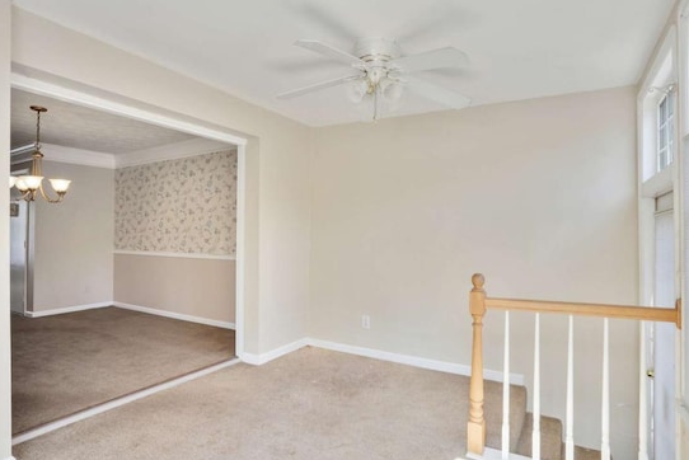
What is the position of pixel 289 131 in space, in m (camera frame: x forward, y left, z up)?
(4.06, 0.55, 0.99)

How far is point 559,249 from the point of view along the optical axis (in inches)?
122

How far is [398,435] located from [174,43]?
275 centimetres

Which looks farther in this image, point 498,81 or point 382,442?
point 498,81

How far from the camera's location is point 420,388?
10.4 feet

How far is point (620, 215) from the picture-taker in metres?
2.90

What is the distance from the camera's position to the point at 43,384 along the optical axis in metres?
3.21

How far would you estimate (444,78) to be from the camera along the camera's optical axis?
288cm

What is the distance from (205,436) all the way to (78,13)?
2461 mm

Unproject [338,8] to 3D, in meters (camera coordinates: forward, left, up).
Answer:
(2.02, 0.03, 1.11)

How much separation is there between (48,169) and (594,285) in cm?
662

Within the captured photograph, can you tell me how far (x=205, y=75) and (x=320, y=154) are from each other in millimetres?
1553

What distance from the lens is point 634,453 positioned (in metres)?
2.84

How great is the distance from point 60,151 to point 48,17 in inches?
165

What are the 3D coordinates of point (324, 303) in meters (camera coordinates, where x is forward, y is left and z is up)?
(4.25, 0.20, -0.77)

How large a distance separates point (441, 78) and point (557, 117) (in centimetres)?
103

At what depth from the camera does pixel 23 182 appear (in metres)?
4.05

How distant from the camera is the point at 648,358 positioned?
272 cm

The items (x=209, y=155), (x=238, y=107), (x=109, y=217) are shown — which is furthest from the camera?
(x=109, y=217)

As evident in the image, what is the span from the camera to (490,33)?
222 centimetres

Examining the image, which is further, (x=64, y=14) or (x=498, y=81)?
(x=498, y=81)

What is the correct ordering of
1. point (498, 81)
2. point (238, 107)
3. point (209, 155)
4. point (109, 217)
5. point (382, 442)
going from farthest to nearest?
1. point (109, 217)
2. point (209, 155)
3. point (238, 107)
4. point (498, 81)
5. point (382, 442)
